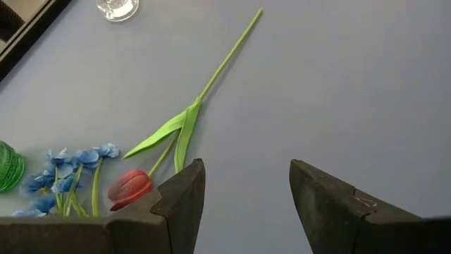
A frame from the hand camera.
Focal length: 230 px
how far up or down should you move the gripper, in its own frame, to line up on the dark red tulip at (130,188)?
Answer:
Down: 8.2 cm
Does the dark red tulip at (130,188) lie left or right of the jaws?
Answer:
Left
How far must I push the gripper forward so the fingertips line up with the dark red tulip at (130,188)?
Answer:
10.4 cm
